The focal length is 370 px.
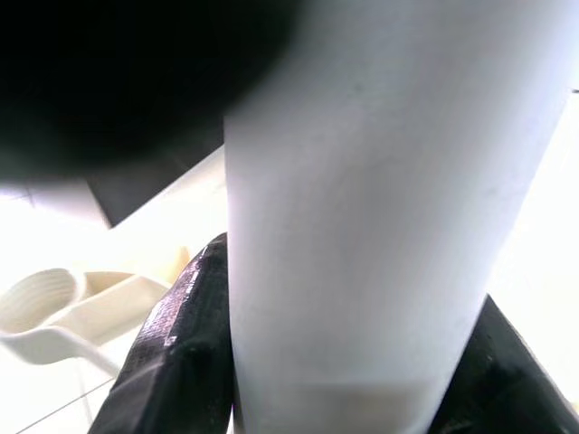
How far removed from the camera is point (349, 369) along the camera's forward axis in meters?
0.05

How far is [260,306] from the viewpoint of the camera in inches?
2.09

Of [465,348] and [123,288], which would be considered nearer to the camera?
[465,348]

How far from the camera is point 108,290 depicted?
0.24 m

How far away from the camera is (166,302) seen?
0.208 ft

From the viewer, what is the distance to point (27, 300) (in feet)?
0.77

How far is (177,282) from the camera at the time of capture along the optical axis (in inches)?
2.66

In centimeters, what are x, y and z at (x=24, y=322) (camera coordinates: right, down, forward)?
(-16.2, 6.8, 22.5)

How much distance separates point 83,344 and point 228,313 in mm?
208

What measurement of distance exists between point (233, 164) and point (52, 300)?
9.56 inches

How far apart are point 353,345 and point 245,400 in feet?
0.07

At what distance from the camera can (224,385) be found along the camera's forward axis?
0.197 ft

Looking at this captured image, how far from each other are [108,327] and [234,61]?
233 millimetres

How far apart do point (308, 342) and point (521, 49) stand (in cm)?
4.5

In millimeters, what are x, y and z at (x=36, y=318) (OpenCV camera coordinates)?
(-157, 67, 228)

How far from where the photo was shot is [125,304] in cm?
24.0

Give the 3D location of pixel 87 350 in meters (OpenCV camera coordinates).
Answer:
(-0.122, 0.084, 0.222)

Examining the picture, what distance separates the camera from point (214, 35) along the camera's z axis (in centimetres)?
4.9

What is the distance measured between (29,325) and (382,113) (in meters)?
0.26

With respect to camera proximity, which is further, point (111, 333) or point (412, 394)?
point (111, 333)

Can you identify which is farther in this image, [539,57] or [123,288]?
[123,288]
